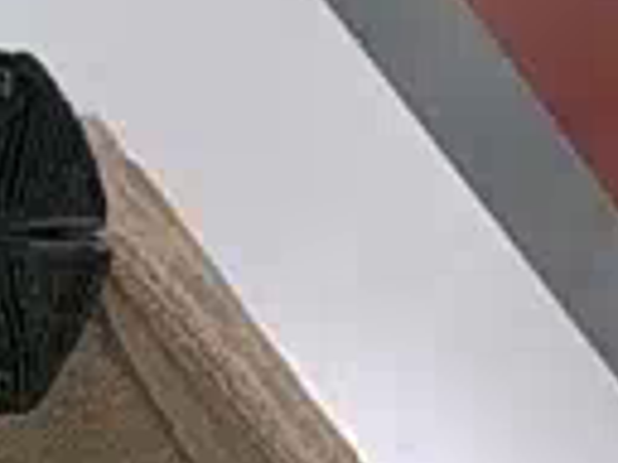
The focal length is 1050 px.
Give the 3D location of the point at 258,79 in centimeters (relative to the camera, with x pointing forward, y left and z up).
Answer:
(39.4, 1.7, 5.6)

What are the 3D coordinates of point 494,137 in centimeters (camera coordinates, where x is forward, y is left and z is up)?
(205.9, -37.4, 18.8)

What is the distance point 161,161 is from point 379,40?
5.224 feet

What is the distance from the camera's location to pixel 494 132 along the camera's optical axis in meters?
2.064

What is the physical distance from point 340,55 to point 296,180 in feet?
0.234

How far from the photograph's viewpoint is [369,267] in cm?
40.1

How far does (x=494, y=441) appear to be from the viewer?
0.418m

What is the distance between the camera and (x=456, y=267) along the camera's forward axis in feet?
1.444

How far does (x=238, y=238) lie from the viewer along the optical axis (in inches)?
14.23

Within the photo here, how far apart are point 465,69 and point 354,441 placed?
5.865 feet

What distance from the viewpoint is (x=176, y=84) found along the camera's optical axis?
36.6 centimetres

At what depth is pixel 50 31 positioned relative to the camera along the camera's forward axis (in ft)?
1.102

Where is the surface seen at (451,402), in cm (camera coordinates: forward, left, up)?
(40.9, -5.7, -6.8)

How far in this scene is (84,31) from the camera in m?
0.346

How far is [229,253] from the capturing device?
356 mm
